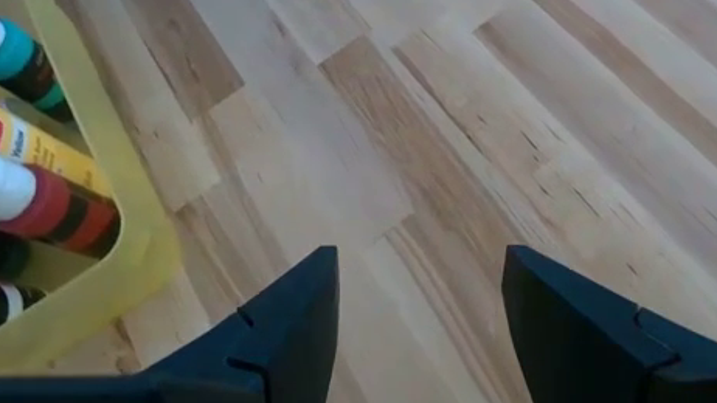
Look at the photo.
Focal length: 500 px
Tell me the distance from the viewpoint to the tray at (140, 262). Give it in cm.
25.3 cm or so.
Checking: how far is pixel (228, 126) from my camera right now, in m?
The camera is 0.320 m from pixel (228, 126).
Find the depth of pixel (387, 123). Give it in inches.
11.7 in from the camera.
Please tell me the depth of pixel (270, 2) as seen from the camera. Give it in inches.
13.6 in from the camera.
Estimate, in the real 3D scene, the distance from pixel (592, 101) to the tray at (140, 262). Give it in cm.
~25.5 cm
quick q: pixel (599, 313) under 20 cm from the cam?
Yes.
